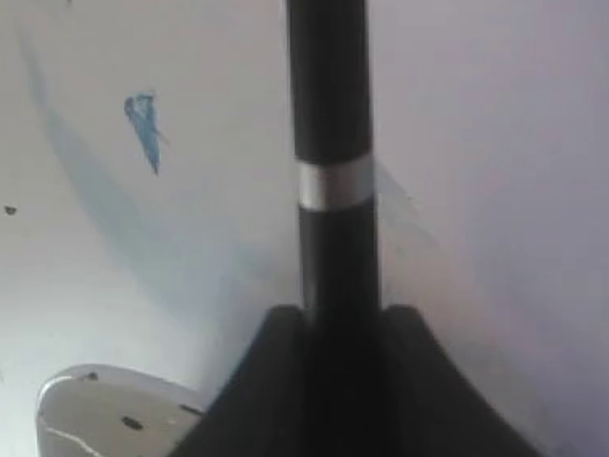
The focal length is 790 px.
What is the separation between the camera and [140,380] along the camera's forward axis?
0.200 meters

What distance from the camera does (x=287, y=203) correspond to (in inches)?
6.18

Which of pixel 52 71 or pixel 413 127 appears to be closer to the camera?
pixel 413 127

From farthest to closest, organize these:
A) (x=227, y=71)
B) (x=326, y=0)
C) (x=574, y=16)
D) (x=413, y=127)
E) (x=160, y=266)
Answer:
(x=160, y=266), (x=227, y=71), (x=413, y=127), (x=574, y=16), (x=326, y=0)

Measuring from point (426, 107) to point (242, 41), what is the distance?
44 mm

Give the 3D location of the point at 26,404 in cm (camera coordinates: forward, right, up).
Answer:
(25.3, -8.5, -5.3)

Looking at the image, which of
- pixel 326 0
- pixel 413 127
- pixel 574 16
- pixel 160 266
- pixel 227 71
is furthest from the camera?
pixel 160 266

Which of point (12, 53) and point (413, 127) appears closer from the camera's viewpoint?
point (413, 127)

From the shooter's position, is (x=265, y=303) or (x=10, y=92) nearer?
(x=265, y=303)

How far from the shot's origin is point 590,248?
0.118 meters

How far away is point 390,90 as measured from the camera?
5.27 inches

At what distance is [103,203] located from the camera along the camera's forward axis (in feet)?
0.653

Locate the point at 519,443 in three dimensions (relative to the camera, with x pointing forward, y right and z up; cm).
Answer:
(8.2, 2.2, -2.1)

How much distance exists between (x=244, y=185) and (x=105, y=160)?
4.7 centimetres

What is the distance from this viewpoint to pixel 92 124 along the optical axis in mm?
194

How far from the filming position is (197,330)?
0.186 m

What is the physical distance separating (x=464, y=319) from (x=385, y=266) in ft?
0.057

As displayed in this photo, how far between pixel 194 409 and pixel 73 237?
59 mm

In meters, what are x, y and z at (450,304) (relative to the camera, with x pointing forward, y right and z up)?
(0.138, 0.025, -0.013)

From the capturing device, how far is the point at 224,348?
182 millimetres

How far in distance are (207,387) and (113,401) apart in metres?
0.026

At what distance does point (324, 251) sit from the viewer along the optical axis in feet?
0.312

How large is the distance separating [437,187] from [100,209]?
100 mm
